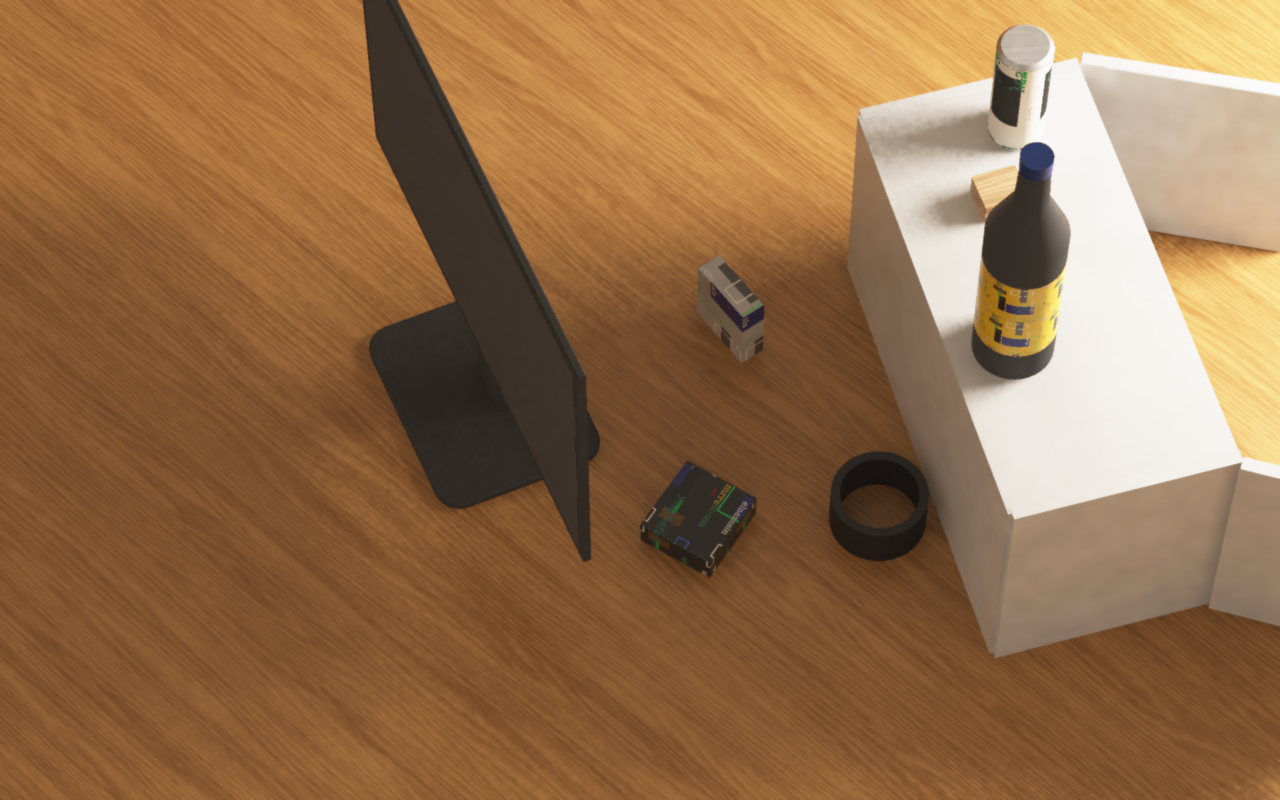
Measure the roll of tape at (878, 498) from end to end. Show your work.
Physical size ≈ 10.6 cm
Edge pixels: (875, 560), (882, 451)
Size in pixels = sqrt((882 - 875)^2 + (560 - 451)^2) = 109 px
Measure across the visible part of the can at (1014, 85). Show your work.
Physical size ≈ 5.1 cm
Edge pixels: (992, 83), (1048, 90)
Size in pixels = sqrt((1048 - 992)^2 + (90 - 83)^2) = 56 px
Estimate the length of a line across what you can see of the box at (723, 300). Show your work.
Physical size ≈ 9.6 cm
Edge pixels: (698, 272), (762, 345)
Size in pixels = sqrt((762 - 698)^2 + (345 - 272)^2) = 97 px
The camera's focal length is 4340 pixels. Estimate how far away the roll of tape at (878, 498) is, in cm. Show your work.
Distance = focal length * physical size / size in pixels = 4340 * 10.6 / 109 = 422.1 cm
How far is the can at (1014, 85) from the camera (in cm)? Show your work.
Distance = focal length * physical size / size in pixels = 4340 * 5.1 / 56 = 395.2 cm
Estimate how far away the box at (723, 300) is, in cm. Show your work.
Distance = focal length * physical size / size in pixels = 4340 * 9.6 / 97 = 429.5 cm
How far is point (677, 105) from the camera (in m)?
4.421
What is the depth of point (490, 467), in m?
4.187
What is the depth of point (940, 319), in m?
3.975
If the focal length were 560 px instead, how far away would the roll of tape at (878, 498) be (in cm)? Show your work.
Distance = focal length * physical size / size in pixels = 560 * 10.6 / 109 = 54.5 cm
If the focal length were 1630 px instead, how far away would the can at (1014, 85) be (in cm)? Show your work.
Distance = focal length * physical size / size in pixels = 1630 * 5.1 / 56 = 148.4 cm
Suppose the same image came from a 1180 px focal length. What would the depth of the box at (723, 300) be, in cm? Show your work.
Distance = focal length * physical size / size in pixels = 1180 * 9.6 / 97 = 116.8 cm
